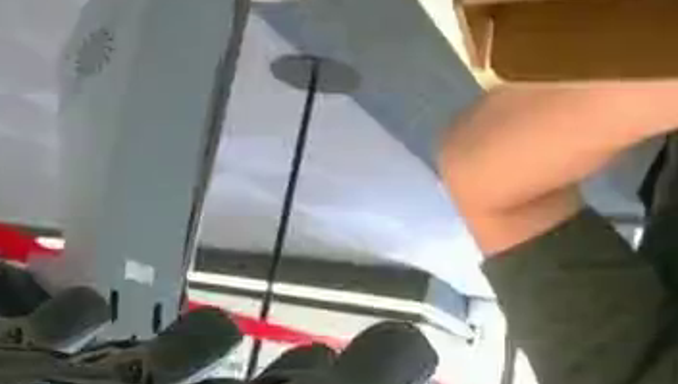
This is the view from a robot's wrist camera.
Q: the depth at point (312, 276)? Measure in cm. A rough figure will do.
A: It's 594 centimetres away.
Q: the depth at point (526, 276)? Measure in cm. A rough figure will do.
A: It's 72 centimetres away.
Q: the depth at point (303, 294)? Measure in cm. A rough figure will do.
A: It's 593 centimetres away.
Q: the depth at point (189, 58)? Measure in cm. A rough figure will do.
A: It's 139 centimetres away.
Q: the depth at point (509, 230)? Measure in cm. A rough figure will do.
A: It's 71 centimetres away.
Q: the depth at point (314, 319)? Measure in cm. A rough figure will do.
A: It's 593 centimetres away.
